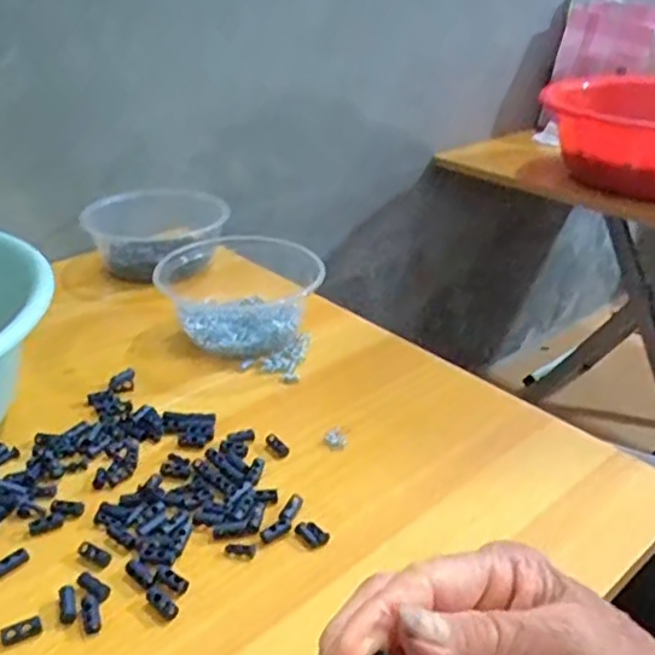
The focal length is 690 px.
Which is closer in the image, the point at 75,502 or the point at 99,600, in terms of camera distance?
the point at 99,600

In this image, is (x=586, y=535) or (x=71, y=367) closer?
(x=586, y=535)

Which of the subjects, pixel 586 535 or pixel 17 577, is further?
pixel 586 535

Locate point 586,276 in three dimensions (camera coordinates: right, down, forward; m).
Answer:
(0.580, -0.115, 1.547)

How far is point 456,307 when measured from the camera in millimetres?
1379

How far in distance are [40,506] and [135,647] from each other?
0.12 meters

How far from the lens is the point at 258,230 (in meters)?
0.89

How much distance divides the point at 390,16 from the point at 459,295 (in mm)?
540

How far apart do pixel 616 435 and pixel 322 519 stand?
1073mm

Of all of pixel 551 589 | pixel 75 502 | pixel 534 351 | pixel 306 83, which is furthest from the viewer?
pixel 534 351

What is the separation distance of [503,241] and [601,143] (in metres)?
0.51

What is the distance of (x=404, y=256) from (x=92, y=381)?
2.406 feet

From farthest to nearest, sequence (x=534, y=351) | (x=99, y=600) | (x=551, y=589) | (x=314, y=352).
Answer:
(x=534, y=351) > (x=314, y=352) > (x=99, y=600) > (x=551, y=589)

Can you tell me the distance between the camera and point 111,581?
1.188ft

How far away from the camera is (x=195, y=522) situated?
0.40 m

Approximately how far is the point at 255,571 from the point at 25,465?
171mm

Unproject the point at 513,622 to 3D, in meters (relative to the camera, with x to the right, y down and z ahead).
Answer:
(0.059, 0.094, 0.220)

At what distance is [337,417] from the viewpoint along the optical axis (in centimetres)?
49.5

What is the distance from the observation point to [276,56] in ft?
2.90

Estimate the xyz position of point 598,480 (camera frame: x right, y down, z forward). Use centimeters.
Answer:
(17.3, 9.8, 44.1)

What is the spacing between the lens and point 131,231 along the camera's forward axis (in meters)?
0.73

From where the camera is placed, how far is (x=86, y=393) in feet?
1.67

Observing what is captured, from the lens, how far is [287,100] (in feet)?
3.02
